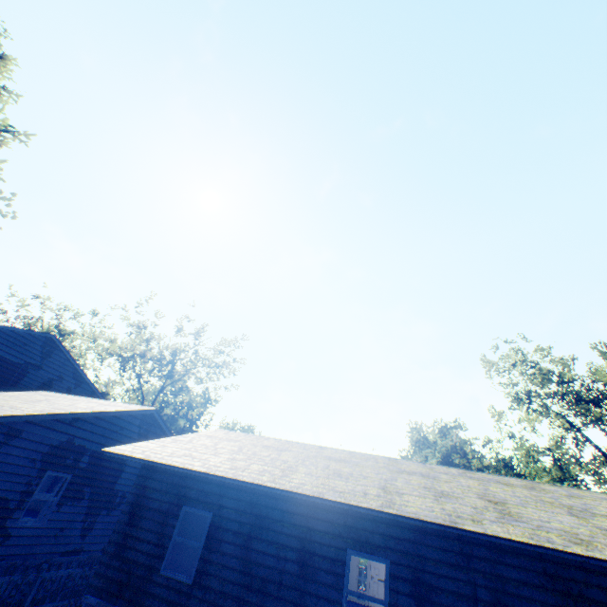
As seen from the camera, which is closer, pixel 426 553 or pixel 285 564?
pixel 426 553

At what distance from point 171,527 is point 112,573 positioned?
1881 mm

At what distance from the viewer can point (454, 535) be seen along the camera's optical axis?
7.41m

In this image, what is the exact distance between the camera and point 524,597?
21.5ft

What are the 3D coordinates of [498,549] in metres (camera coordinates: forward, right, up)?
(7.09, 4.56, -5.75)

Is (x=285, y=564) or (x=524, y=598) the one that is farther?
(x=285, y=564)

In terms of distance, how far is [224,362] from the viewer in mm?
41219

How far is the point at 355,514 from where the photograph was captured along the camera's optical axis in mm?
8125

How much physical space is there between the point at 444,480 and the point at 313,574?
17.4 ft

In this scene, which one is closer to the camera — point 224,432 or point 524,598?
point 524,598

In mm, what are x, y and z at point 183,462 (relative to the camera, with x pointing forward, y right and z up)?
(9039, -3573, -4731)

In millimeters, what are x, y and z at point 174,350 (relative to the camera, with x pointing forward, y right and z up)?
(35500, -15143, -5491)

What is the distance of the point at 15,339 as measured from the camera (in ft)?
58.7

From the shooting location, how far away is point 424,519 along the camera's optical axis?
6691 millimetres

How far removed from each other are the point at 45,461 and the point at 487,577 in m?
13.6

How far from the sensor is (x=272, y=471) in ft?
29.7

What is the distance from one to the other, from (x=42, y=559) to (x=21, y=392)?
8188 millimetres

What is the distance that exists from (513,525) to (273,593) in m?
5.96

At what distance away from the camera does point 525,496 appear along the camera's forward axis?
30.8 feet

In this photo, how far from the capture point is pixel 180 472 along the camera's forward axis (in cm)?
985

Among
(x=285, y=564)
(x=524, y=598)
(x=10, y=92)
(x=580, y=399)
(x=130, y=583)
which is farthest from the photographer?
(x=580, y=399)

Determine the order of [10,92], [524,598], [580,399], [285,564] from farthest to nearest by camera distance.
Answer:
[580,399], [10,92], [285,564], [524,598]

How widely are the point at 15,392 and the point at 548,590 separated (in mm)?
21120
